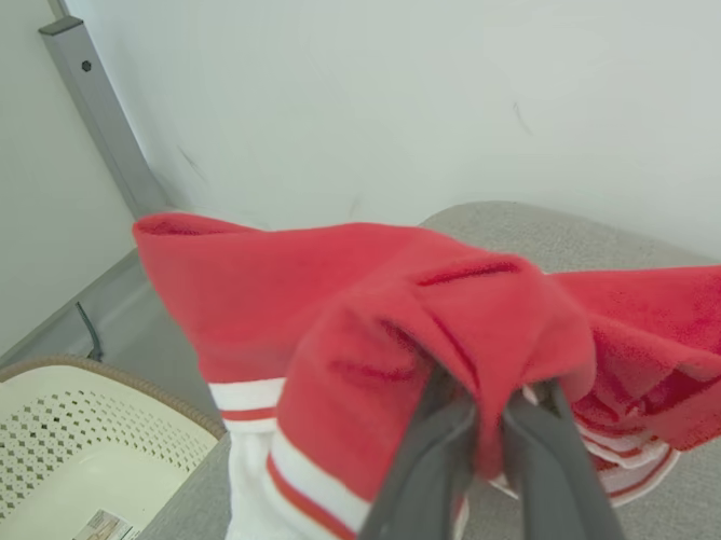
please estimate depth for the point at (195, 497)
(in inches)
11.7 in

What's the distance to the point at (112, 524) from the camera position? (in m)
0.630 m

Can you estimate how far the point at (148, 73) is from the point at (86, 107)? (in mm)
77 mm

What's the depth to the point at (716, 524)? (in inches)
8.2 in

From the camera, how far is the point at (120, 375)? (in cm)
58.8 cm

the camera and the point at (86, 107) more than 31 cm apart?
Yes

